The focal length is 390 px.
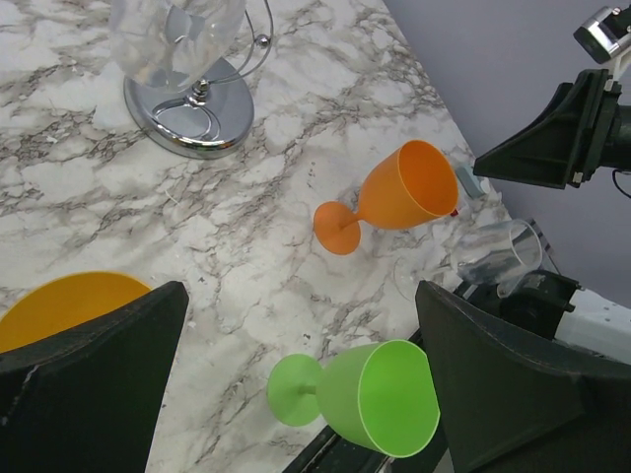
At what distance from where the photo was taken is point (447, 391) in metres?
0.12

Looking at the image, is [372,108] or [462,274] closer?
[462,274]

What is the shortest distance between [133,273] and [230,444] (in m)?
0.19

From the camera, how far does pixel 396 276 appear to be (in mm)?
551

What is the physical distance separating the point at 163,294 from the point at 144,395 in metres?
0.03

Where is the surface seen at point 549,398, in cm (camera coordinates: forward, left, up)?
(6.5, -4.0, -2.7)

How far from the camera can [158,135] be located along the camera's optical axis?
16.41 inches

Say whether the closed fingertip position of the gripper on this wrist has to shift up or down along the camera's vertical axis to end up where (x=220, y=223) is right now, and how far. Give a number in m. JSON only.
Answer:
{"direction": "up", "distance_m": 0.039}

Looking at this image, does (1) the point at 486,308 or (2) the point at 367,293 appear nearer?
(2) the point at 367,293

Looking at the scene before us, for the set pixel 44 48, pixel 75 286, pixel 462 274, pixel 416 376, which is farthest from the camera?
pixel 462 274

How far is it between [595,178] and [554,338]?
0.36 meters

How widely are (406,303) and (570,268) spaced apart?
1.488 ft

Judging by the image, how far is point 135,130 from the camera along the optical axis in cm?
41.3

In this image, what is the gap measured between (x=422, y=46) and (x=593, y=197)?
429 mm

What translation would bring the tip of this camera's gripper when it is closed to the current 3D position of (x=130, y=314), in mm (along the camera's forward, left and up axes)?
(-41, 46, -2)

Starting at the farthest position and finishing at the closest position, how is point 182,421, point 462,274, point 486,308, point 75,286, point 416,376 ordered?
point 486,308 > point 462,274 > point 182,421 > point 416,376 > point 75,286

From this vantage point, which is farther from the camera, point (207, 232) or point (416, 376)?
point (207, 232)

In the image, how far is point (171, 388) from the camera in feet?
1.18

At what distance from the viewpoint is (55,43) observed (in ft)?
1.30

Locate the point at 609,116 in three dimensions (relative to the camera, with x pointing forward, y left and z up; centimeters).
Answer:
(32.6, -24.8, 10.6)

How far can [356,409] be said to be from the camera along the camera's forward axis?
0.891 ft

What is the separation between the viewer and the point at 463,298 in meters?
0.62

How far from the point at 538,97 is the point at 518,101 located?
0.114 feet

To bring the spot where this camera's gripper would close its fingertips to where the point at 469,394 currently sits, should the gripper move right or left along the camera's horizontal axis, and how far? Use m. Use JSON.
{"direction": "right", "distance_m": 0.046}

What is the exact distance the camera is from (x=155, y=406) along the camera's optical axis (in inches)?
4.74

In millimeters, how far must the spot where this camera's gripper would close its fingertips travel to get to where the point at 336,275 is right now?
350

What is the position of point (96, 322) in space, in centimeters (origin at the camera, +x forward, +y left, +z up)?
(10.1, 5.9, -2.2)
